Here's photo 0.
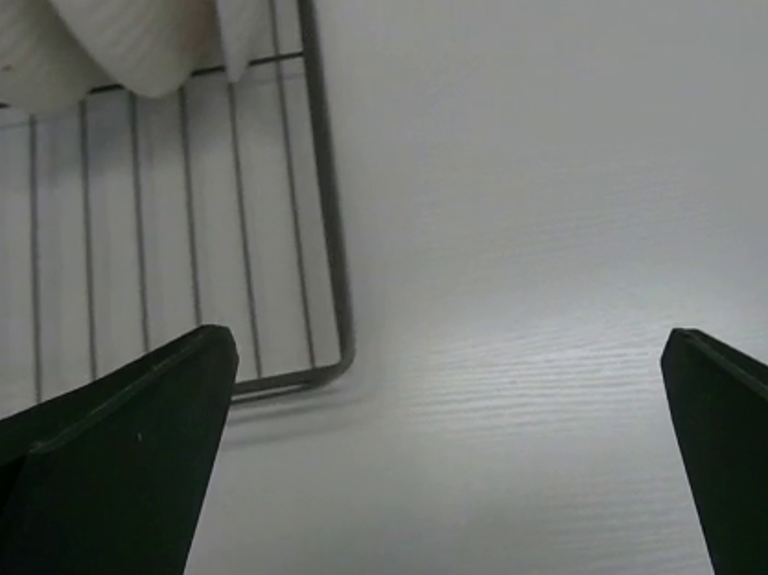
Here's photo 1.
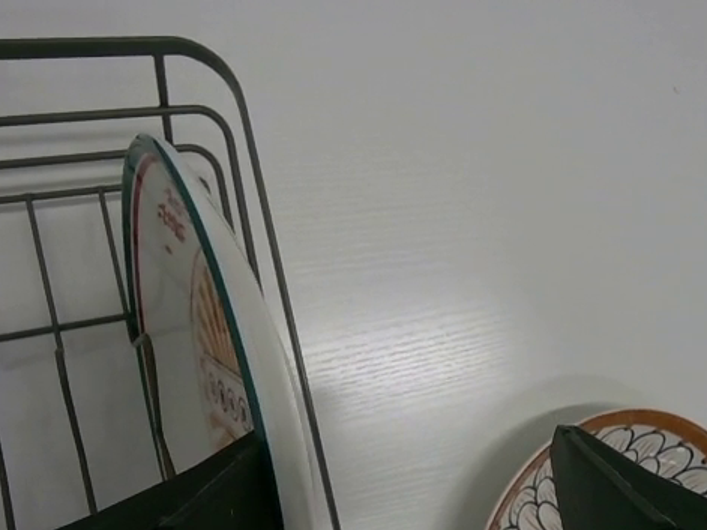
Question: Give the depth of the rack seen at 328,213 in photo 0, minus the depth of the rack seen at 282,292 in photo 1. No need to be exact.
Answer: 10 cm.

